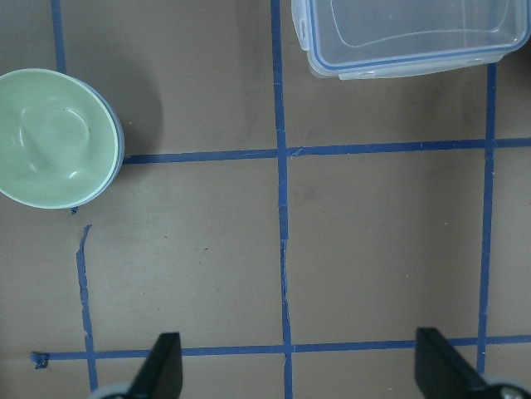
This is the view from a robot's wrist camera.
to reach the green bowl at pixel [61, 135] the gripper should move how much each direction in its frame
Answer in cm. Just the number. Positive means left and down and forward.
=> [+24.4, -9.9, +28.5]
